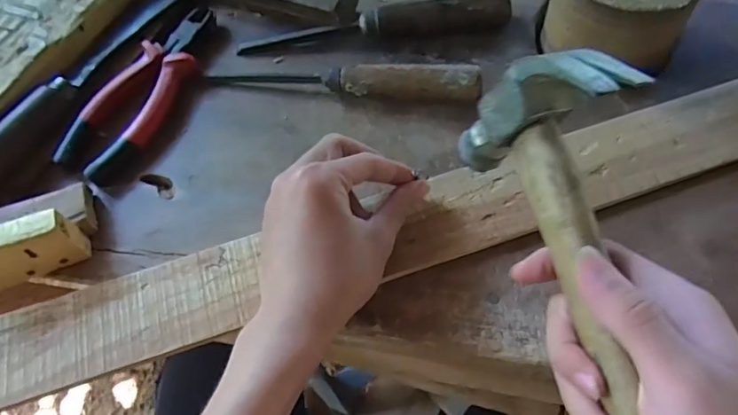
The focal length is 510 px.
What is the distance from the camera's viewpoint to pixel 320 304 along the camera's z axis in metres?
0.281

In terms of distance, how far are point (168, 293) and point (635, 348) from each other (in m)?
0.274

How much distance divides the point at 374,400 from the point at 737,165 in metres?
0.807

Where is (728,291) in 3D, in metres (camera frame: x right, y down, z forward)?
(0.225, 0.052, 0.322)

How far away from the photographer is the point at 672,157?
1.189 feet

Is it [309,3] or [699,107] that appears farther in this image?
[309,3]

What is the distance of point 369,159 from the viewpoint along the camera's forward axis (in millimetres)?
317

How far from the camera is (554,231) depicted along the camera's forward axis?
24.4 centimetres

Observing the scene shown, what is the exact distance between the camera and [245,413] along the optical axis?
258 millimetres

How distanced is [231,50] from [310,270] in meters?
0.261

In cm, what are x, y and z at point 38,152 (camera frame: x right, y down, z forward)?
(-26.0, -4.3, 40.5)

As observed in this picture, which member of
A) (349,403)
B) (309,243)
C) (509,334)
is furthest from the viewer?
(349,403)

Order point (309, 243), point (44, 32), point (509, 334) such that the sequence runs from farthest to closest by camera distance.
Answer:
point (44, 32) → point (509, 334) → point (309, 243)

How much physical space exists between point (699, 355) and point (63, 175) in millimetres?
436

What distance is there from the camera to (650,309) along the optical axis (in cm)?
20.6

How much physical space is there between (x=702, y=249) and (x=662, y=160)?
2.65 inches

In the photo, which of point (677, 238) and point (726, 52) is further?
point (726, 52)

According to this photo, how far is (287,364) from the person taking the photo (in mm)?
269

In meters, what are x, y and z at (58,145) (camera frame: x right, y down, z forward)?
(-0.242, -0.048, 0.400)

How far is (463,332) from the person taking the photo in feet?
1.053

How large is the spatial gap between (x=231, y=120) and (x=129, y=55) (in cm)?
12.0

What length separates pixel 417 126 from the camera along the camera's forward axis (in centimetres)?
40.1
